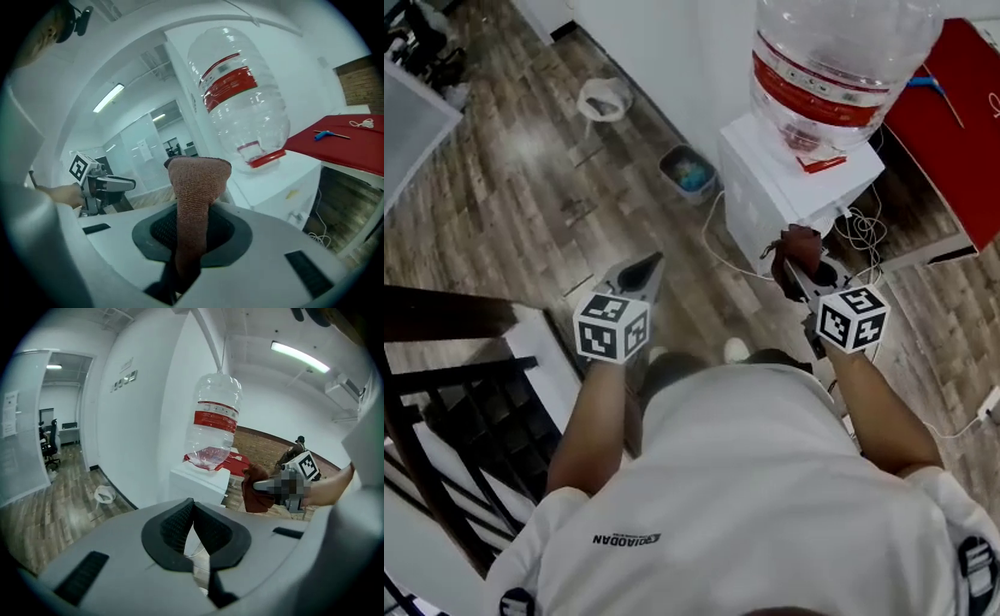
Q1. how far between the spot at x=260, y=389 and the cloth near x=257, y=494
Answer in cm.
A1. 309.5

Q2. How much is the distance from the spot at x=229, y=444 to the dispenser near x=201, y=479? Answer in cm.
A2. 20.7

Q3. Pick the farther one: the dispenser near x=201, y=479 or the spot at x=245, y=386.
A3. spot at x=245, y=386

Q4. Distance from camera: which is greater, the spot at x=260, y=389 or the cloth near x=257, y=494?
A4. spot at x=260, y=389

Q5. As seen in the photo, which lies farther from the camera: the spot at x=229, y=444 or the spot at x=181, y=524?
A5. spot at x=229, y=444

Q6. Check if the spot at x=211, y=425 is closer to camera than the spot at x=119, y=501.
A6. yes

